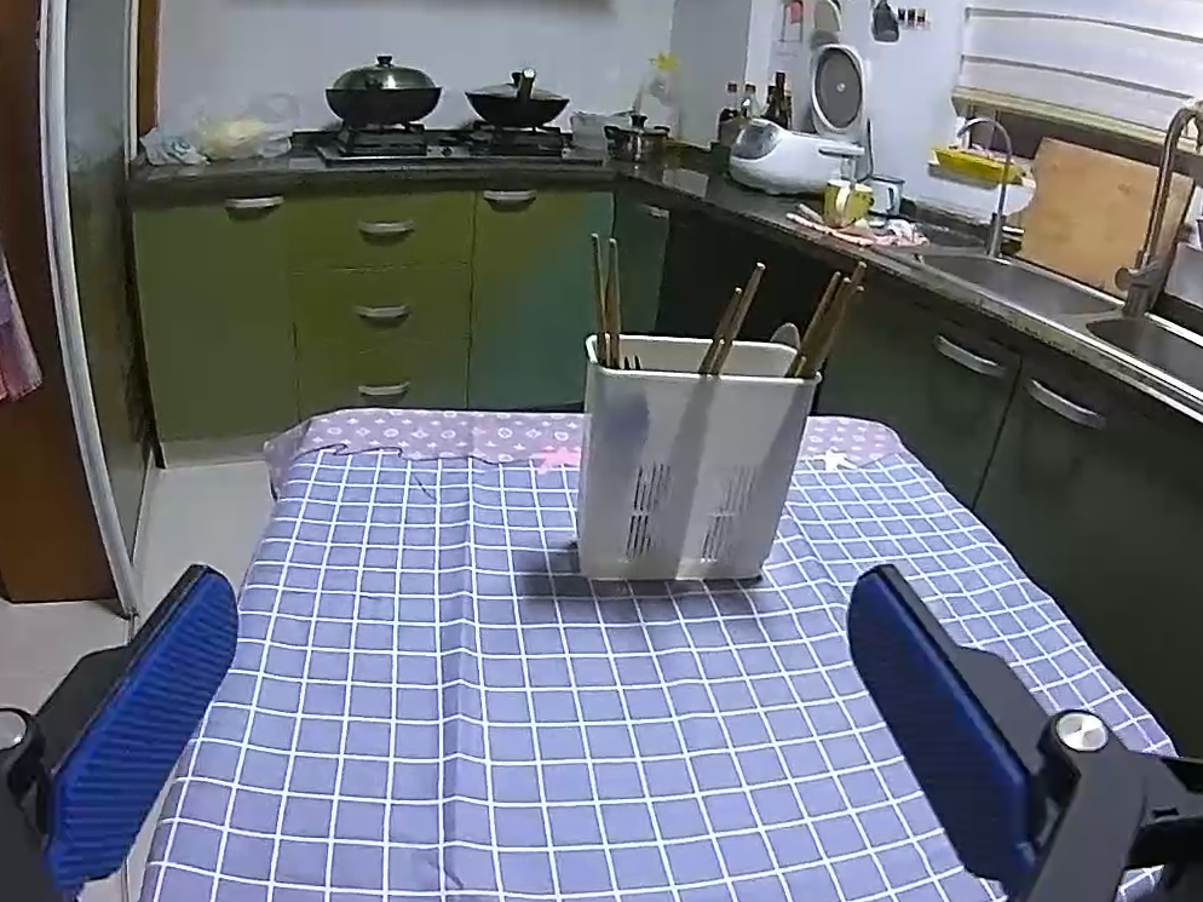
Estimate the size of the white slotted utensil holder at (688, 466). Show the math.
Physical span ~ 16.5 cm
Opposite edges: (690, 577), (704, 339)
Span in the image = sqrt((704 - 690)**2 + (577 - 339)**2) = 238 px
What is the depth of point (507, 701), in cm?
39.1
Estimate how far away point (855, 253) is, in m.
1.203
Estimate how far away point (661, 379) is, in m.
0.436
